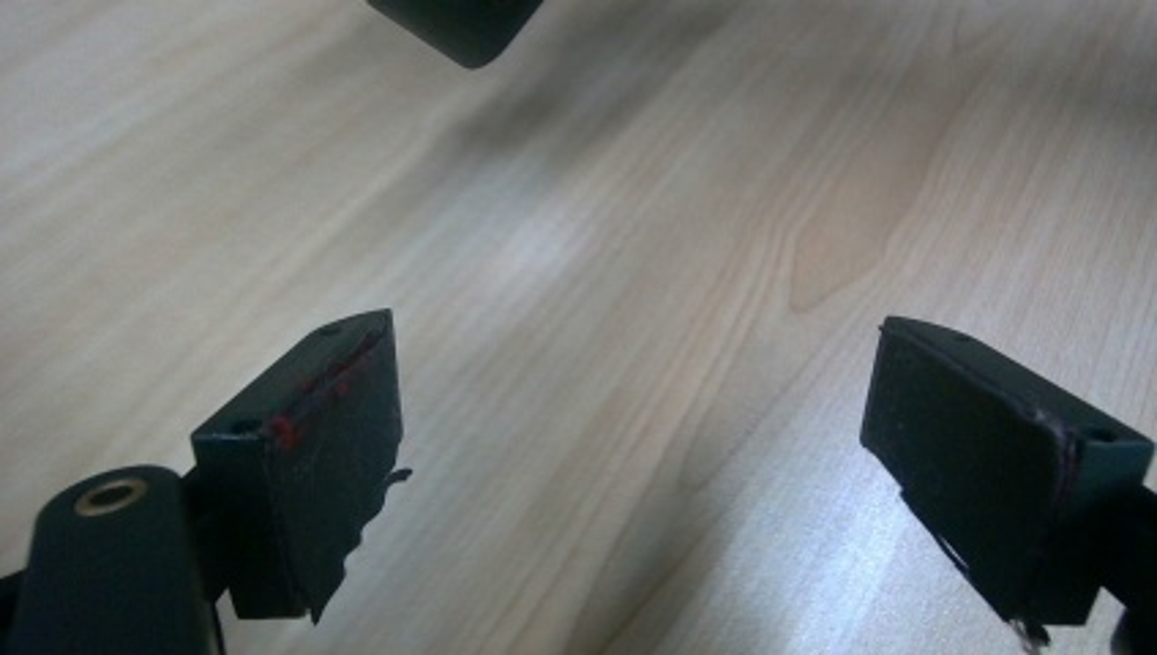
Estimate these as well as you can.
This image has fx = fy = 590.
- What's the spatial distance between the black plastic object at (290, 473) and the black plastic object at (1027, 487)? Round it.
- 4 inches
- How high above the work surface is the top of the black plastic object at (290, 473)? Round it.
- 3 inches
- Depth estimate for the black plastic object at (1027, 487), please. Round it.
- 3 inches
